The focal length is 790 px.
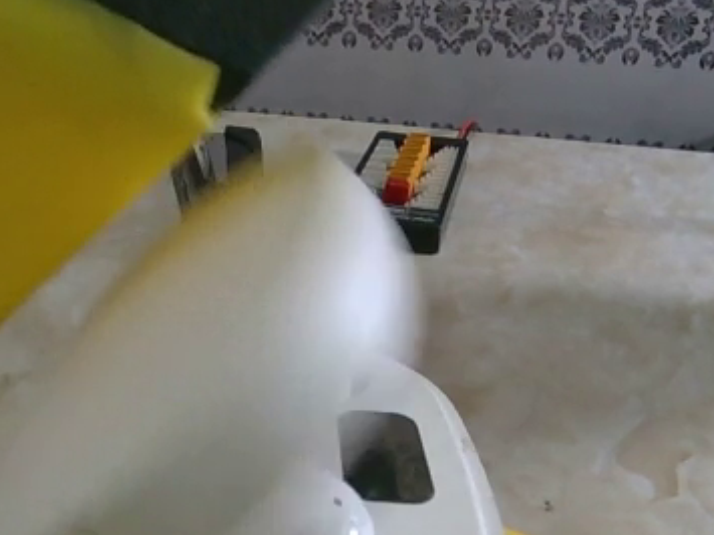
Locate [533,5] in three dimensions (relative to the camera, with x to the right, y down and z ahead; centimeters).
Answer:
(14.5, -21.8, 67.8)

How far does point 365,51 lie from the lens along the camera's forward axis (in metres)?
0.725

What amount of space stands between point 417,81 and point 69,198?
68.9cm

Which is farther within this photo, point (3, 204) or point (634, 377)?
point (634, 377)

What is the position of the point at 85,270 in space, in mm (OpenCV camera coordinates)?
(-158, 2, 447)

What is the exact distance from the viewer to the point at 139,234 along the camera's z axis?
487 millimetres

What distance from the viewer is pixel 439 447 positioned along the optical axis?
0.265 feet

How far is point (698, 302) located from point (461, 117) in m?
0.348

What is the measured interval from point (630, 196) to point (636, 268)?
10.0 centimetres

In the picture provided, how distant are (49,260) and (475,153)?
0.558 meters

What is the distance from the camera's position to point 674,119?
69.8 centimetres

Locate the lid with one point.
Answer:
(206,395)

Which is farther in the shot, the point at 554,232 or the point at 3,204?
the point at 554,232

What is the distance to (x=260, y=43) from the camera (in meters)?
0.062

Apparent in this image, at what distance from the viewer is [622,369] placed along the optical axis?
38.3 centimetres

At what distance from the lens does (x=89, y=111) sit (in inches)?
2.32

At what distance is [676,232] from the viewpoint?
505mm

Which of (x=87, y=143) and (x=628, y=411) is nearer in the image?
(x=87, y=143)
